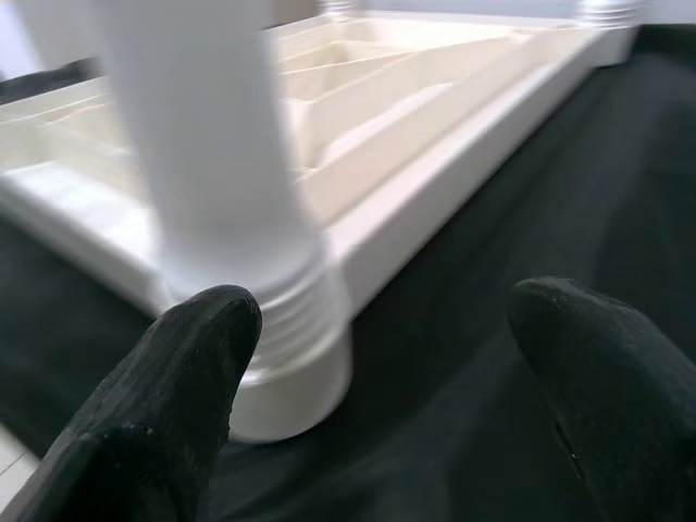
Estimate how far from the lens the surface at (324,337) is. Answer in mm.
~128 millimeters.
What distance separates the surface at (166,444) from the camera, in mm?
~58 millimeters.
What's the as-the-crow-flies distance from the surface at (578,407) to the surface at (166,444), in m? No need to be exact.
~0.07 meters.
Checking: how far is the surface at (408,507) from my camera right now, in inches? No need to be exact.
~5 inches.
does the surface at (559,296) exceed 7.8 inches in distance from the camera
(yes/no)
No.
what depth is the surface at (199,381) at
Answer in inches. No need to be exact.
~3 inches.
